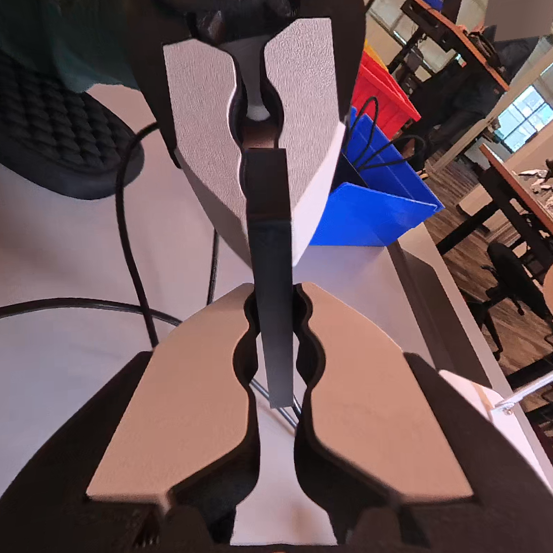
Which is further off, the spot at pixel (282, 467) or the spot at pixel (277, 239)?
the spot at pixel (282, 467)

What's farther from the viewpoint: the hub at (268, 252) or the spot at pixel (44, 525)?
the hub at (268, 252)

how far away is the spot at pixel (232, 292) from the camera in this shot
119 millimetres

